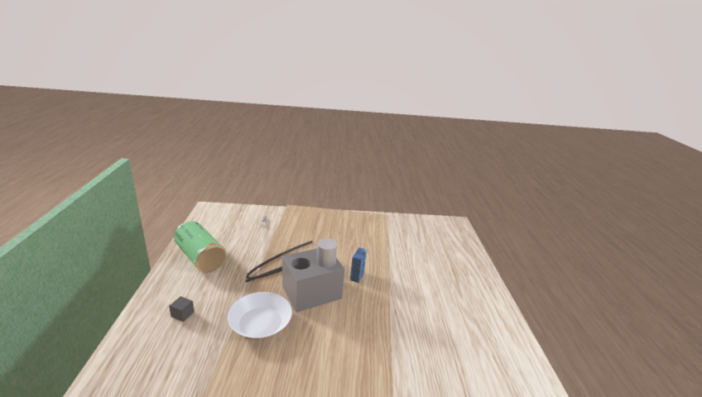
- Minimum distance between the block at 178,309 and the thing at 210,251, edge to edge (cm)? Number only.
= 8.6
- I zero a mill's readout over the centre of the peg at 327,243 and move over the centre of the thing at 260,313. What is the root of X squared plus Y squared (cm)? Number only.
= 14.4
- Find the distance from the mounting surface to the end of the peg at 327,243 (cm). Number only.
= 4.2
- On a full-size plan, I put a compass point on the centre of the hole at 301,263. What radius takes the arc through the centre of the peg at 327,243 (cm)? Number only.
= 4.9
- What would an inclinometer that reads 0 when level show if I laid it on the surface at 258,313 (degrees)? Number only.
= 0
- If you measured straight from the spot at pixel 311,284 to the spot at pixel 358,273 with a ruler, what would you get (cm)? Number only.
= 12.6
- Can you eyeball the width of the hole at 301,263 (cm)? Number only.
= 3.7
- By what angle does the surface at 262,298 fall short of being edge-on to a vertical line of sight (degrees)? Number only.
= 40
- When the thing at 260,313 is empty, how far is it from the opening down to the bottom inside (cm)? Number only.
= 2.1
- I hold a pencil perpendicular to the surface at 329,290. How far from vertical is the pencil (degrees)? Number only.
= 90
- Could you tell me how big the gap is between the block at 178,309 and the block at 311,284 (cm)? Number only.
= 16.9
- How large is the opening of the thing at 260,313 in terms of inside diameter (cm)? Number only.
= 10.8
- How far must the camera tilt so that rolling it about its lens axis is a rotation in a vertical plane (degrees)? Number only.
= 27
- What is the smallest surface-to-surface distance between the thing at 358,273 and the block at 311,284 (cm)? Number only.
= 4.0
